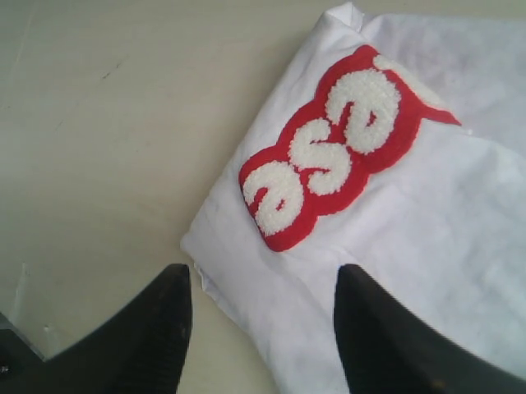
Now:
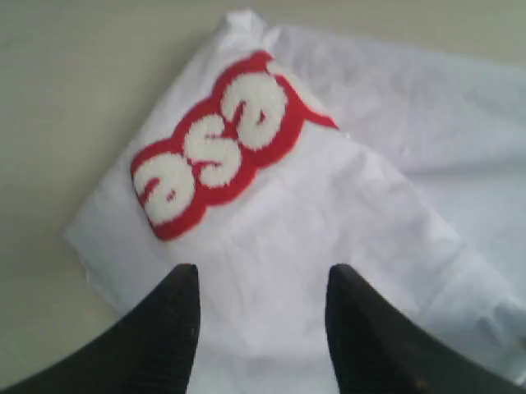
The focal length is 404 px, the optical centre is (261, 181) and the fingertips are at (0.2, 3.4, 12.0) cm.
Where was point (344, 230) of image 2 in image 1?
[476, 241]
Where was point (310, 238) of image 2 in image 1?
[434, 250]
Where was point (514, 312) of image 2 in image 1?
out of view
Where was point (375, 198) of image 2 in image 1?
[512, 203]
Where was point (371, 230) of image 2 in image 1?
[509, 241]
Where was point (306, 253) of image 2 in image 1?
[430, 267]
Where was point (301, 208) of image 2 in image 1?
[422, 217]
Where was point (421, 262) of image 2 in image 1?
out of view
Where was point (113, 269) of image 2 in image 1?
[228, 279]
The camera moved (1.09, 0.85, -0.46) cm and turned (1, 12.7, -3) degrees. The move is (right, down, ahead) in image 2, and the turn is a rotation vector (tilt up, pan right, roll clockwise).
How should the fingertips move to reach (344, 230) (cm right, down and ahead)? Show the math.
Same point in image 1: (476, 241)
Lens distortion: small, but the shift is too small to rely on once the turn is undone
Estimated depth: about 20.9 cm
Right of the camera = (x - centre x) * depth / focal length = (344 - 261) * 20.9 / 404 = 4.3 cm
Down from the camera = (y - centre y) * depth / focal length = (230 - 181) * 20.9 / 404 = 2.5 cm
Offset = (right, down, depth) - fingertips = (4.3, 2.5, 20.9) - (0.2, 3.4, 12.0) = (4.1, -0.9, 8.9) cm
Between the fingers? no
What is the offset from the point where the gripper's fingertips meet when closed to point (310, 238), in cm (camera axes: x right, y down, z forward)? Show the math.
Same point in image 1: (434, 250)
Lens distortion: small
Corrected for the turn = (434, 250) rotated by (-1, -12.7, 3) degrees = (332, 259)
Disparity in x = 332 - 310 = 22 px
Pixels from centre = 332 - 261 = 71 px
Depth = (focal length * move right - pixels from centre * move ahead) / disparity = (404 * 1.09 - 71 * (-0.46)) / 22 = (440.36 - (-32.66)) / 22 = 473.02 / 22 = 21.5 cm
Right of the camera = (x - centre x) * depth / focal length = (310 - 261) * 21.5 / 404 = 2.6 cm
Down from the camera = (y - centre y) * depth / focal length = (238 - 181) * 21.5 / 404 = 3.0 cm
Offset = (right, down, depth) - fingertips = (2.6, 3.0, 21.5) - (0.2, 3.4, 12.0) = (2.4, -0.4, 9.5) cm
Between the fingers? no
